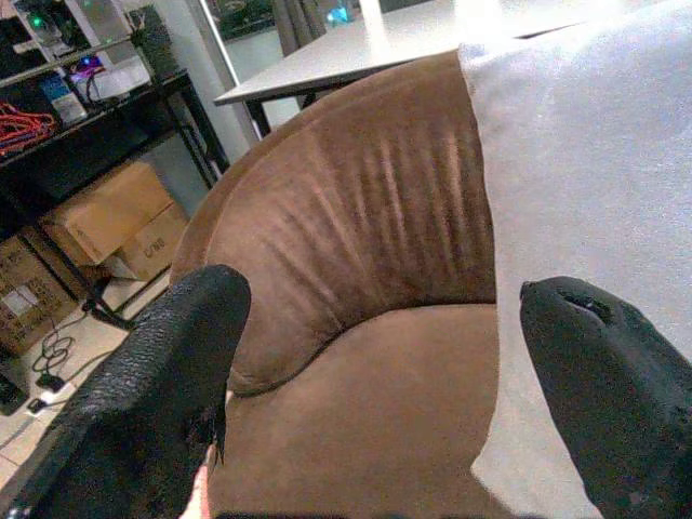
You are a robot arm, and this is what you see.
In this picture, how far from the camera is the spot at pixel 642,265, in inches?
Approximately 8.3 in
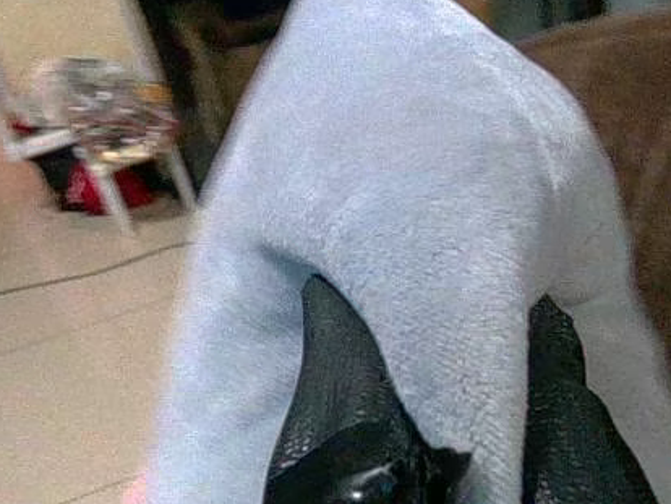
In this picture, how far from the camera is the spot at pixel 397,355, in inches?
Approximately 2.5 in
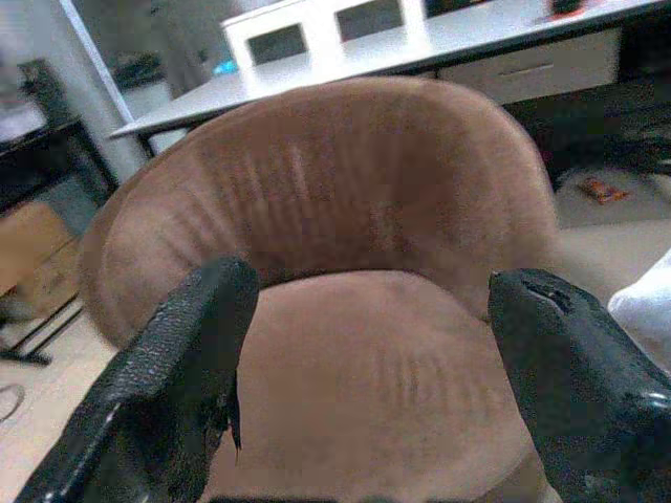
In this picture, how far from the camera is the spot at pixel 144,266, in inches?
Approximately 31.2 in
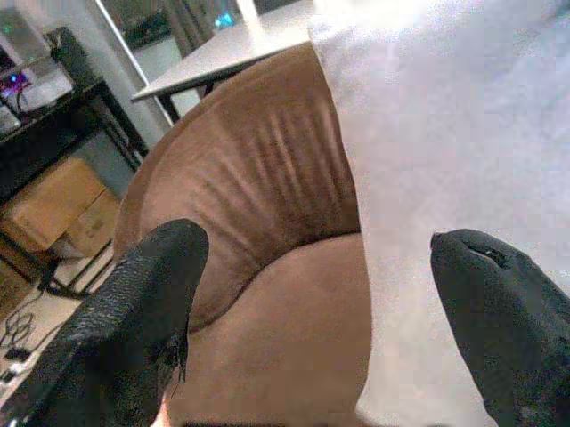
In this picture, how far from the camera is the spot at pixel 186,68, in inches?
Approximately 41.2 in
